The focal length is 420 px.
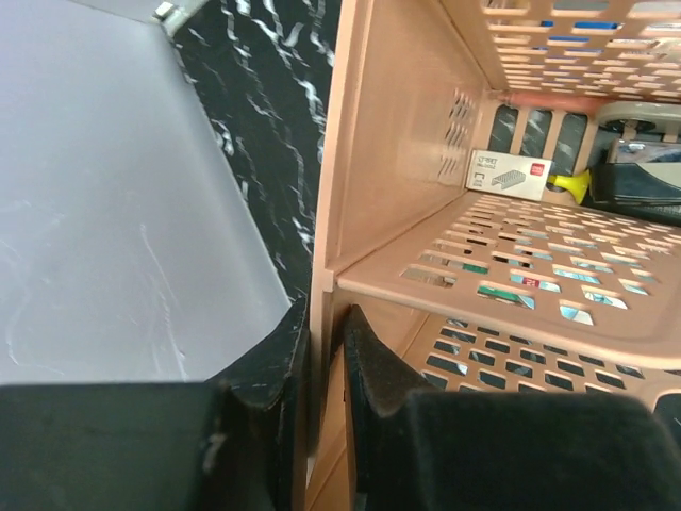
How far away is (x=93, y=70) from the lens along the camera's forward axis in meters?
0.368

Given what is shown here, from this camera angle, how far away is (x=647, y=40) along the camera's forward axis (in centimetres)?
16.5

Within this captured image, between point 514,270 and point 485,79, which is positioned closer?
point 514,270

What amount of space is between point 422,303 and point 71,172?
320 millimetres

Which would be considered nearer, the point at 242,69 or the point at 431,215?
the point at 431,215

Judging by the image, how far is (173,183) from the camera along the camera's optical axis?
405 millimetres

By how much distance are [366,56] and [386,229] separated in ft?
0.208

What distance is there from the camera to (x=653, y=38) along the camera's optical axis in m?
0.163

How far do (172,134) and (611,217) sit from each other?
0.389 m

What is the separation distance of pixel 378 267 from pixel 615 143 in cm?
21.8

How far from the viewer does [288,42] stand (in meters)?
0.383

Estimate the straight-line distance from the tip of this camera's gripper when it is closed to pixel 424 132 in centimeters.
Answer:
8.9

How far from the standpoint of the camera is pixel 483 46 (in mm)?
202

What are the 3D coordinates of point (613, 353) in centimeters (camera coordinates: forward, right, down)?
(9.5, 6.5, 2.2)

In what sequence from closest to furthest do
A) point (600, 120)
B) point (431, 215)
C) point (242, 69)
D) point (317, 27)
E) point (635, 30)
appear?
point (635, 30) < point (431, 215) < point (600, 120) < point (317, 27) < point (242, 69)

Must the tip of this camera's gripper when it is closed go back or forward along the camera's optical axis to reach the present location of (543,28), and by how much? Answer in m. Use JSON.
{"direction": "forward", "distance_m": 0.018}

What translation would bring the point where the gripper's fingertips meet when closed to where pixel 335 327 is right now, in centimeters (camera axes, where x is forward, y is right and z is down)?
(-2.7, 0.3, 0.1)

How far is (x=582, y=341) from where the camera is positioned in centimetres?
9.8

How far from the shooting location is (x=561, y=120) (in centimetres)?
27.4

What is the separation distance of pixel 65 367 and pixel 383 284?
0.257m

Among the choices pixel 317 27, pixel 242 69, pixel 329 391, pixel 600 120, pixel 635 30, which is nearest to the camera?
pixel 329 391

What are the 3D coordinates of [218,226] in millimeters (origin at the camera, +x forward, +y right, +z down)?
(437, -119, -34)

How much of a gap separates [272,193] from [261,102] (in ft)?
0.292

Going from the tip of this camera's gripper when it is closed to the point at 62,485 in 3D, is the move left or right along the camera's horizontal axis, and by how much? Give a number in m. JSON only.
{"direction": "left", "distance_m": 0.017}

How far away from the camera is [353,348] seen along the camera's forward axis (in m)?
0.098

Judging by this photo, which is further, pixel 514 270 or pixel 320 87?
pixel 320 87

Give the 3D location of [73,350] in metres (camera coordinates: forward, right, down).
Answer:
(0.282, -0.176, 0.063)
